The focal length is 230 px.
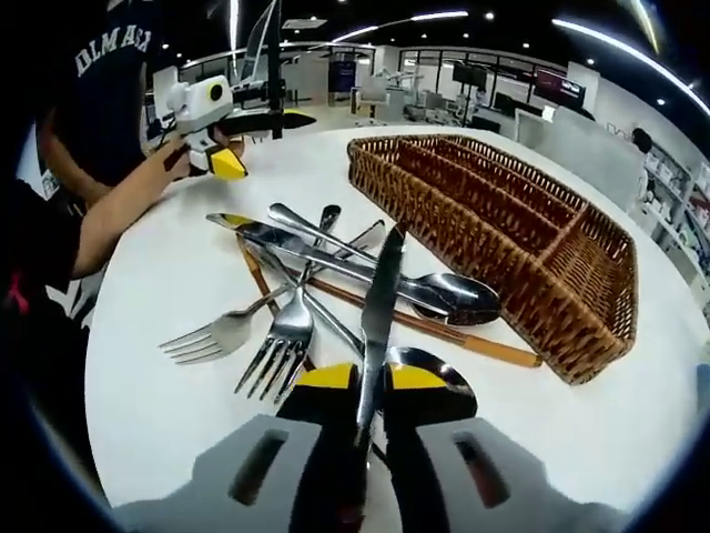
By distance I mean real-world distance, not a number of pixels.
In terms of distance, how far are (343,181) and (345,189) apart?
0.025m

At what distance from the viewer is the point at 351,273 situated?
16.0 cm

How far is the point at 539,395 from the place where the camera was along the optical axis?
10.2cm

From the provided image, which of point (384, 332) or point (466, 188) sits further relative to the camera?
point (466, 188)

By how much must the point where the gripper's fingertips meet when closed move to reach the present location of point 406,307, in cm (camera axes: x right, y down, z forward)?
(1.5, -2.3, 2.6)

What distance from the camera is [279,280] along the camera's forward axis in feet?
0.542

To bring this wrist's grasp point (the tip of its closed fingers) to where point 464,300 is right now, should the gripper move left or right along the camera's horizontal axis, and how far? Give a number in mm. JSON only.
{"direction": "right", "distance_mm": 52}

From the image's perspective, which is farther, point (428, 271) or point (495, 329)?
point (428, 271)

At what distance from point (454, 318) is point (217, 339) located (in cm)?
15.1

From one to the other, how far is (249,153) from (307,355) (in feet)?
1.449

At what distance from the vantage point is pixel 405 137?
1.000 feet

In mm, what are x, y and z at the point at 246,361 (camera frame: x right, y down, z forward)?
(-72, 61, 118)

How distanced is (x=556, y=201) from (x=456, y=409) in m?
0.269

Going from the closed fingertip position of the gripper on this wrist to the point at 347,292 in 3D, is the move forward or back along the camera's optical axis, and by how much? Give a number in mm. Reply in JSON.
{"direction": "forward", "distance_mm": 30}

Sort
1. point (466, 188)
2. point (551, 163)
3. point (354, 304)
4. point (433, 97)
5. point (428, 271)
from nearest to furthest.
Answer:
point (354, 304), point (428, 271), point (466, 188), point (551, 163), point (433, 97)

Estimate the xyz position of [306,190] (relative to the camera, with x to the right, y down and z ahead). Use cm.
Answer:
(-7.4, -8.5, 27.3)

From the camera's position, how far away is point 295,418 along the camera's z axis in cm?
6.3

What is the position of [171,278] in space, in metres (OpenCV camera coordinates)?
(-0.177, 0.017, 0.157)

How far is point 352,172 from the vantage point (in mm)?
275

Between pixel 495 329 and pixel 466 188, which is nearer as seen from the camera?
pixel 495 329

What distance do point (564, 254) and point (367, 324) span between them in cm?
22.9

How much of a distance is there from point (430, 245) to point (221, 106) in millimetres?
292

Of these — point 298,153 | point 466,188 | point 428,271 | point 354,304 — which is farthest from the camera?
point 298,153

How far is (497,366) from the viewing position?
12.1 cm

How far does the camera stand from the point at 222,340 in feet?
0.394

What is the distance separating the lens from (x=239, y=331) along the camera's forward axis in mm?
127

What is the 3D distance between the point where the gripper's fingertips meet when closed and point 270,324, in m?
0.076
